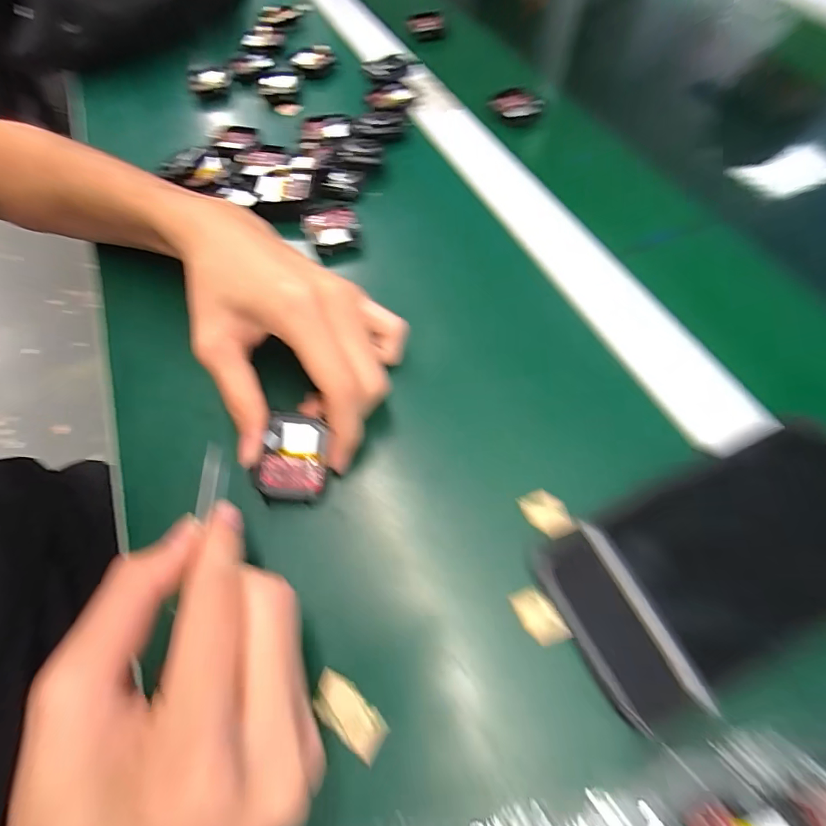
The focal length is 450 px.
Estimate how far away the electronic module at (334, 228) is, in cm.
33.0
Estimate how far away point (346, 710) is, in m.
0.188
